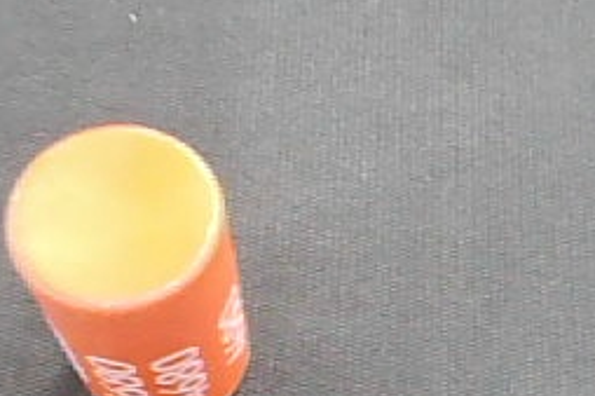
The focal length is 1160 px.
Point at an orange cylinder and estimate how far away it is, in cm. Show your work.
Position in the image: (118, 233)
Opposite edges: (52, 325), (228, 222)
Apparent size = sqrt((228 - 52)^2 + (325 - 222)^2) = 204 px
Real size: about 4.4 cm
Distance = focal length * real size / apparent size = 1160 * 4.4 / 204 = 25.0 cm
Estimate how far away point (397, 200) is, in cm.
33.5
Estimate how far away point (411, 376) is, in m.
0.313
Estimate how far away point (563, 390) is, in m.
0.314
